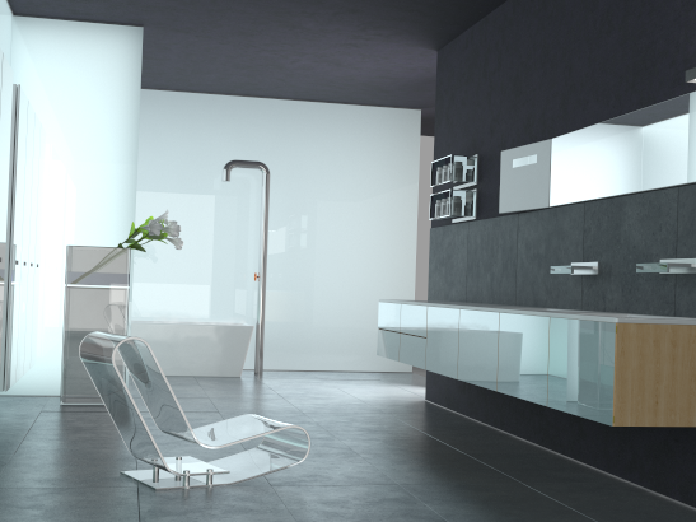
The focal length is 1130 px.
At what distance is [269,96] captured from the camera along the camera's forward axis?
15658 mm

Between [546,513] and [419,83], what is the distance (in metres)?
8.87

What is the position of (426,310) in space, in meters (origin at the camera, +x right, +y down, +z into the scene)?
(0.66, 0.41, 9.38)

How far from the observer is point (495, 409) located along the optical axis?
984cm

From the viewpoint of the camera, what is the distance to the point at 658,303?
6817 mm

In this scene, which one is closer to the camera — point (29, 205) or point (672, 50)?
point (672, 50)

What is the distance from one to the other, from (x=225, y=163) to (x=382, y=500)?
9.85 m

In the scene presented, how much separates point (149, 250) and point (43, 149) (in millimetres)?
4702

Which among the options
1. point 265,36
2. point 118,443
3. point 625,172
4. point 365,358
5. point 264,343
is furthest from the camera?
point 365,358

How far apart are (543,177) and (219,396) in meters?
4.75

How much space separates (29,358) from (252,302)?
5694mm

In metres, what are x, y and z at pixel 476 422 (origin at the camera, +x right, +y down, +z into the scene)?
(1.18, 1.47, 10.27)

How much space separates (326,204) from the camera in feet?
52.1

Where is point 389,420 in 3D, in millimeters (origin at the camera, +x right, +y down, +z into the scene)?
(382, 1443, 10188)

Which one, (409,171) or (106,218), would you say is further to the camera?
(409,171)

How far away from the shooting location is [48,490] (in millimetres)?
6395

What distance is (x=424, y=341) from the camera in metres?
9.42

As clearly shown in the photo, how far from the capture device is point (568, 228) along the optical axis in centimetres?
831

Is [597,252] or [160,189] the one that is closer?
[597,252]

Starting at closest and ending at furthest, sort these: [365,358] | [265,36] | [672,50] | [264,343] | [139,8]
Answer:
[672,50], [139,8], [265,36], [264,343], [365,358]

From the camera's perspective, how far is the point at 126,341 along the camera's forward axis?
265 inches

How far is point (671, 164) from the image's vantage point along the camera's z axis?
6.69 meters

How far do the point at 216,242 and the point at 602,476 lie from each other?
9076 mm
